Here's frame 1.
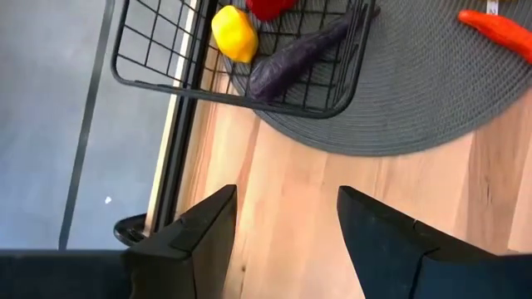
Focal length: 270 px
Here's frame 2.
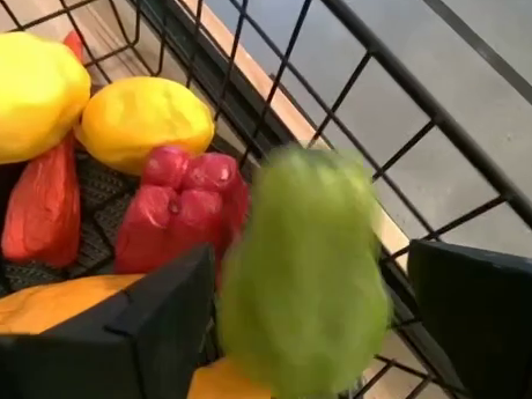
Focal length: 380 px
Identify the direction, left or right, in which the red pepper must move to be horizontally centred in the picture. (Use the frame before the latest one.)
left
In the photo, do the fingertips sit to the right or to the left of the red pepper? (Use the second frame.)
right
